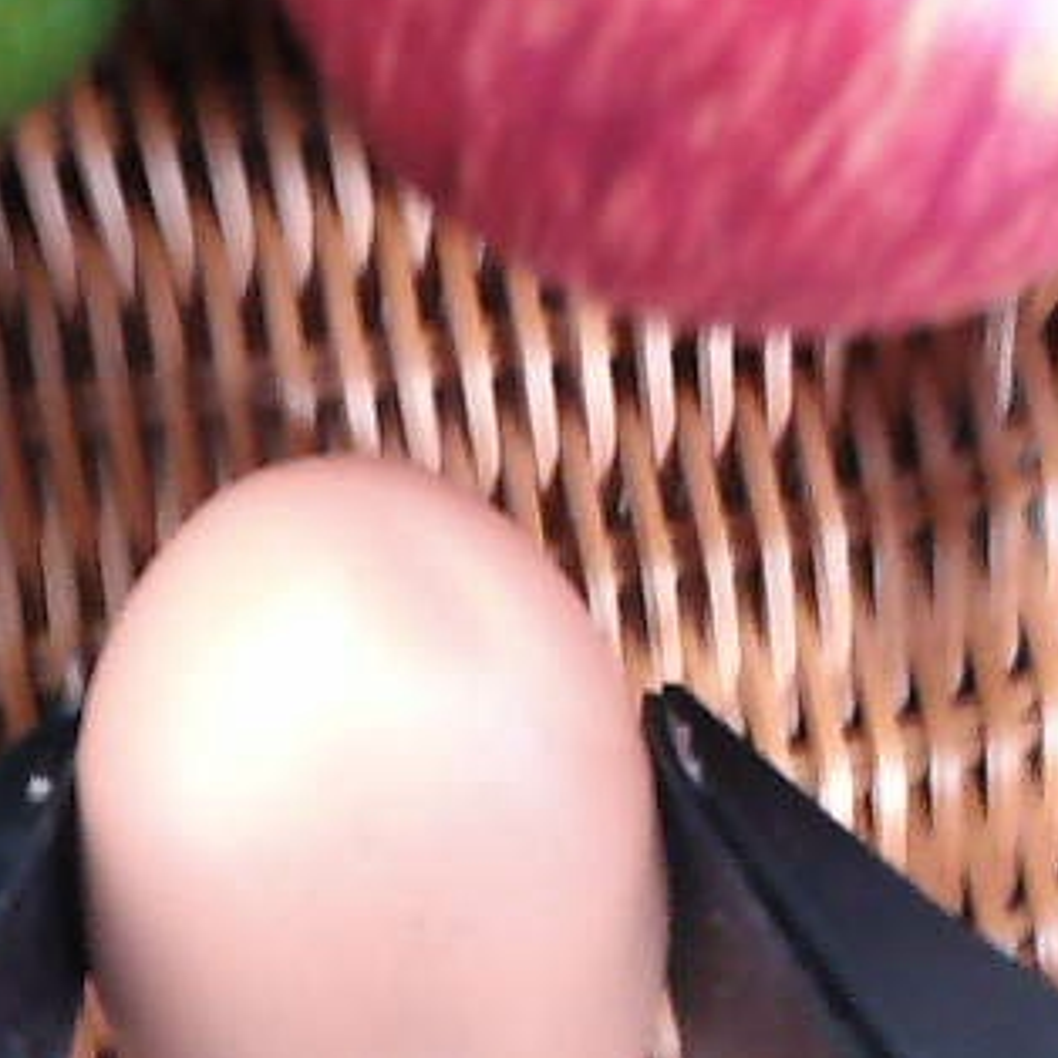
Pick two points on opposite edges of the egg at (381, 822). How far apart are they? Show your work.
True span ≈ 4.0 cm
Edge pixels: (82, 822), (655, 822)
Span in pixels = 655 − 82 = 573 px
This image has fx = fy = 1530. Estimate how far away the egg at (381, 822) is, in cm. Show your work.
Distance from the camera = focal length × true span / span in pixels = 1530 × 4.0 / 573 = 10.7 cm
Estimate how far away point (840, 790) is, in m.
0.139
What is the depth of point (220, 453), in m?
0.138
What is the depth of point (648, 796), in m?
0.111
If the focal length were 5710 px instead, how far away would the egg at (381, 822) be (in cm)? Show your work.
Distance from the camera = focal length × true span / span in pixels = 5710 × 4.0 / 573 = 39.9 cm
